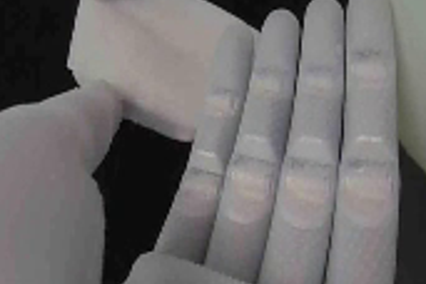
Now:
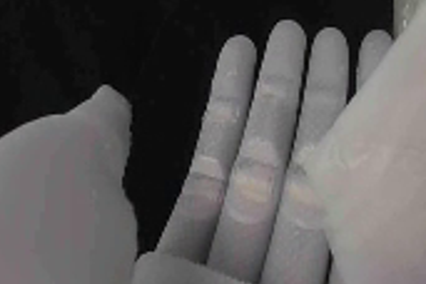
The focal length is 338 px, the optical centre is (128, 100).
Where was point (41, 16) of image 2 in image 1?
[29, 74]
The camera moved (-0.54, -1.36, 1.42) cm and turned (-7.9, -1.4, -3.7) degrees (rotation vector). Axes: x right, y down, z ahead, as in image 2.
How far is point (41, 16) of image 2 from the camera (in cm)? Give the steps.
In image 1: (29, 74)
Lens distortion: too large to triangulate
Depth ≈ 63.0 cm
